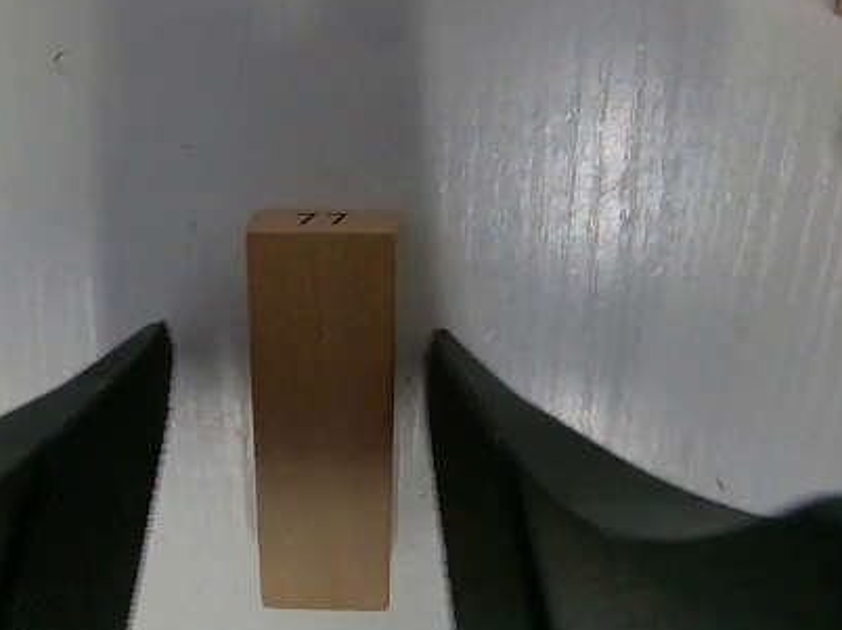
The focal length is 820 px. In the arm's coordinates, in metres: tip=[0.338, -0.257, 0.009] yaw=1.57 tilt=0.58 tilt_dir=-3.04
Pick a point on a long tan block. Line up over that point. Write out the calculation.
Long tan block: pixel (323, 411)
Where the gripper would land: (295, 345)
Gap right in the image ≈ 0.006 m
Gap up in the image ≈ -0.008 m
Image right, in the arm's axes = (cos(yaw), sin(yaw)) = (cos(1.57), sin(1.57)) = (0.001, 1.000)
Image up, in the arm's axes = (-sin(yaw), cos(yaw)) = (-1.000, 0.001)
Move = gap right * image right + gap up * image up = 0.006 * (0.001, 1.000) + (-0.008) * (-1.000, 0.001) = (0.008, 0.006) m
Target = tip + move = (0.338, -0.257) + (0.008, 0.006) = (0.346, -0.251) m
Distance to move = sqrt(0.008^2 + 0.006^2) = 0.010 m
Lined up to begin with (within 0.02 m)? 0.010 < 0.02, so yes
